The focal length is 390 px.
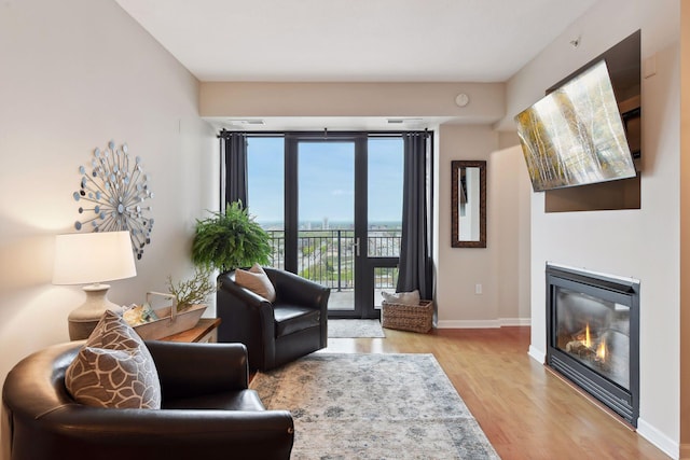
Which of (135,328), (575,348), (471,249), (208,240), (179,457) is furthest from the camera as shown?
(471,249)

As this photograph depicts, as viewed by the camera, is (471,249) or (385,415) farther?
(471,249)

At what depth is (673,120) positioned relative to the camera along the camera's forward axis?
205 centimetres

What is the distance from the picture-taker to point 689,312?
2020mm

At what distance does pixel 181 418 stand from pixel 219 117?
140 inches

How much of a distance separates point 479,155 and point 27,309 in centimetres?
422

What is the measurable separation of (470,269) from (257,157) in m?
2.87

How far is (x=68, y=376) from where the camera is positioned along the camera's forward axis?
51.9 inches

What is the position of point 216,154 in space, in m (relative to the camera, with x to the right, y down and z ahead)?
(-1.53, -0.90, 4.66)

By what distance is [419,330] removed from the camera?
14.2 ft

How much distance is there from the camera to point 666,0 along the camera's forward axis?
6.83ft

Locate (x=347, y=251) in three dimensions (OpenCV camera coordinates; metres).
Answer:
(0.03, 0.27, 4.94)

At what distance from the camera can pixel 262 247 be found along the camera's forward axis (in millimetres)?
4059

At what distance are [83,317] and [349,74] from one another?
3.12 m

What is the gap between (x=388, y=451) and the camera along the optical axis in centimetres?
206

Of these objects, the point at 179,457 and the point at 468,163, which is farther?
the point at 468,163

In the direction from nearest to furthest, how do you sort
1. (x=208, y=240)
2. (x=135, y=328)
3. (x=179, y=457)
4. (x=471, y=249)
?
1. (x=179, y=457)
2. (x=135, y=328)
3. (x=208, y=240)
4. (x=471, y=249)

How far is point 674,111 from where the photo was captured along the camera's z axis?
6.70 feet

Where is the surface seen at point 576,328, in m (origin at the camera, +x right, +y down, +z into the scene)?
(1.78, 0.76, 3.03)

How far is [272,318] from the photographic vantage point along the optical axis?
10.1 feet

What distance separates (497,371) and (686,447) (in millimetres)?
1314

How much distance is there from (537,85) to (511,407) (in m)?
2.67
